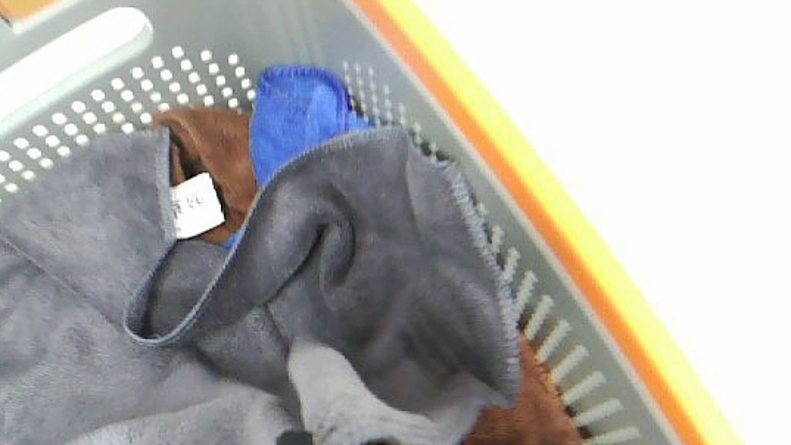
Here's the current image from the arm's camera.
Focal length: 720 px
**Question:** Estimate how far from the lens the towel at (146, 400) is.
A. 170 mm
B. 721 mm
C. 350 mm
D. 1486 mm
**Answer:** C

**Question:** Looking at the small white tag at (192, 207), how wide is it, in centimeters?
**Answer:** 2.5 cm

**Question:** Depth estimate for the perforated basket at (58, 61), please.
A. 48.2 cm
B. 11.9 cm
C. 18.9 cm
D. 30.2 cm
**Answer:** D

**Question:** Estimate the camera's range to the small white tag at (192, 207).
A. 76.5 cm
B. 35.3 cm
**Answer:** B

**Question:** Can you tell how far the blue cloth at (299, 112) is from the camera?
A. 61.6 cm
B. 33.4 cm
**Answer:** B

